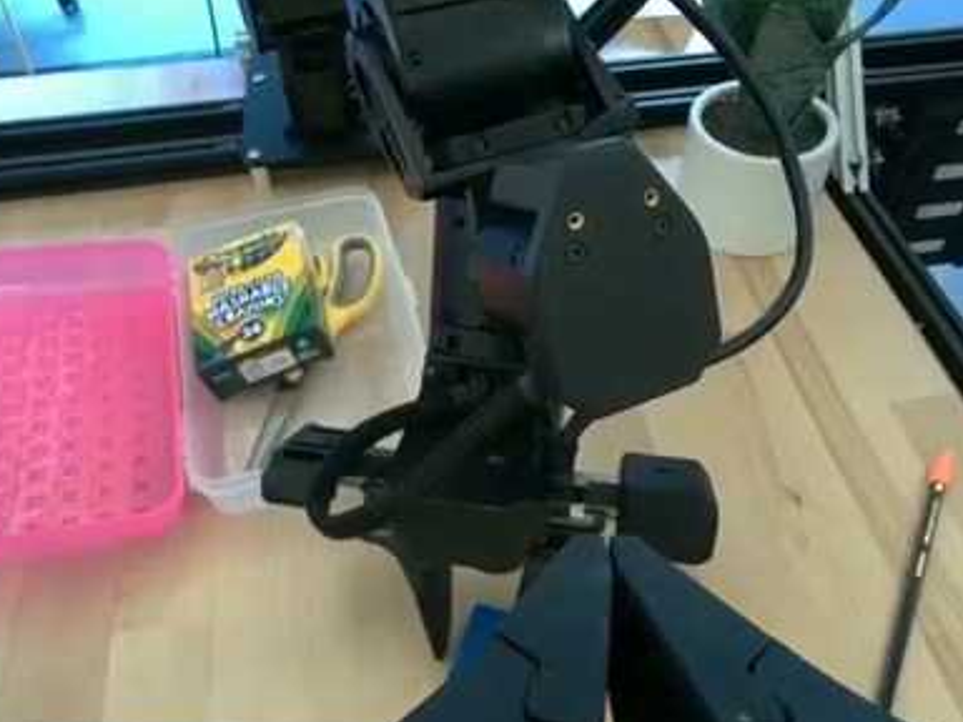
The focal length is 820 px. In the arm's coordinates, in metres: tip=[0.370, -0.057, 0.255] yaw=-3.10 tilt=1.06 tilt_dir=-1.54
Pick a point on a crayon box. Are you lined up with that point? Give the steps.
Crayon box: at (257, 302)
Spot straight below the gripper: below the image
Error right in the image ≈ -0.168 m
Error up in the image ≈ 0.308 m
Image right, in the arm's axes = (cos(yaw), sin(yaw)) = (cos(-3.10), sin(-3.10)) = (-0.999, -0.042)
Image up, in the arm's axes = (-sin(yaw), cos(yaw)) = (0.042, -0.999)
Move = error right * image right + error up * image up = -0.168 * (-0.999, -0.042) + 0.308 * (0.042, -0.999) = (0.181, -0.301) m
Goal = tip + move = (0.370, -0.057) + (0.181, -0.301) = (0.551, -0.358) m
Length of the move = sqrt(0.181^2 + (-0.301)^2) = 0.351 m
Lined up (within 0.02 m)? 0.351 >= 0.02, so no
